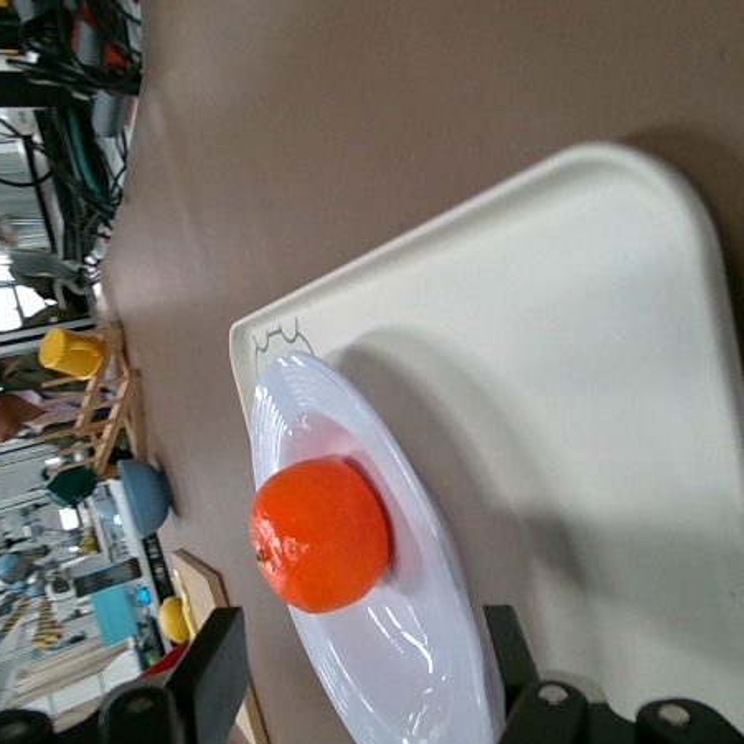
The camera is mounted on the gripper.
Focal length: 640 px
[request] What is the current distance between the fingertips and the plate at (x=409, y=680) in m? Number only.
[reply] 0.180
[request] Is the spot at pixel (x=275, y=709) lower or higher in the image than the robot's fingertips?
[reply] lower
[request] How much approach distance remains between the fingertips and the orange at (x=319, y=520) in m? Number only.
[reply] 0.127
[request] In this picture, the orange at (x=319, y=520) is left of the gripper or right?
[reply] left
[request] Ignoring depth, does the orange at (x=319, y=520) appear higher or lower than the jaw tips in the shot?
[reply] higher
